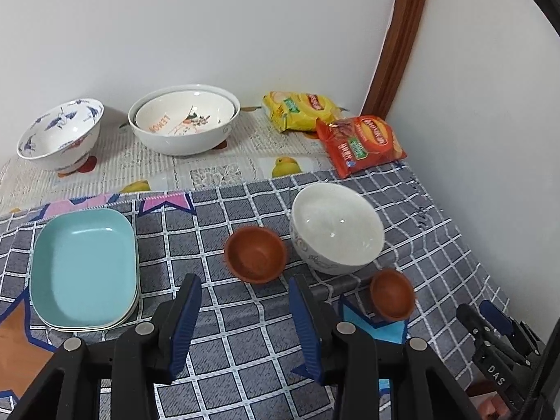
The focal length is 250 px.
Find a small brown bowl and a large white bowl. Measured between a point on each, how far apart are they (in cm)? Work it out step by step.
Small brown bowl: at (254, 253), depth ~ 30.0 cm
Large white bowl: at (61, 137), depth ~ 38.8 cm
Difference across the image ~ 43.2 cm
Depth difference = 38.8 - 30.0 = 8.8 cm
Straight-line distance = sqrt(difference across the image**2 + depth difference**2) = sqrt(43.2**2 + 8.8**2) = 44.1 cm
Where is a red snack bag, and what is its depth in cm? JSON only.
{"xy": [358, 142], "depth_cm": 40.6}
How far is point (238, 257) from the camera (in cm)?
29.2
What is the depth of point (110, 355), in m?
0.067
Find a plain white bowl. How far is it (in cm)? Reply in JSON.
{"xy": [335, 229], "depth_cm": 32.0}
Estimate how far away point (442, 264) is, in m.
0.318
